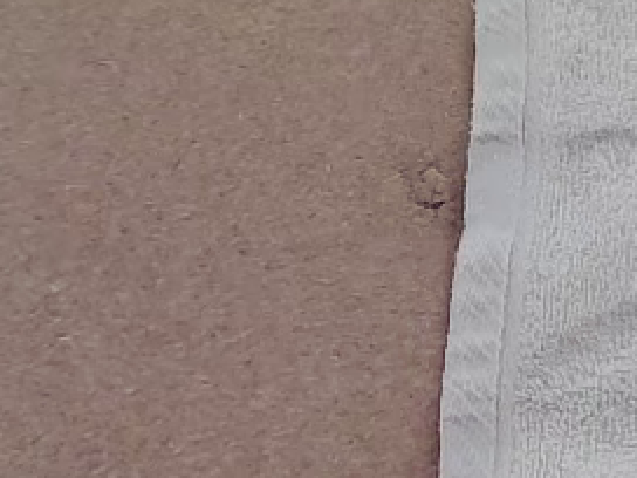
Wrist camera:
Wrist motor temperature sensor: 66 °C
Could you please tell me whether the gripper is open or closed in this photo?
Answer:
No gripper is visible.
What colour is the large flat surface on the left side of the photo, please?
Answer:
The large flat surface on the left is brown.
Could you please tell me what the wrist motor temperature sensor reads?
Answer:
The wrist motor temperature sensor reads 66 °C.
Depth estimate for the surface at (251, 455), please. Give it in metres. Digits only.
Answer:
0.295
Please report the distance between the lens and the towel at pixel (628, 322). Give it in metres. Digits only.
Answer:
0.312
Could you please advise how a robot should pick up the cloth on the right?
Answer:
Pinch the cloth gently by its hemmed edge and lift it slowly so it doesn't snag.
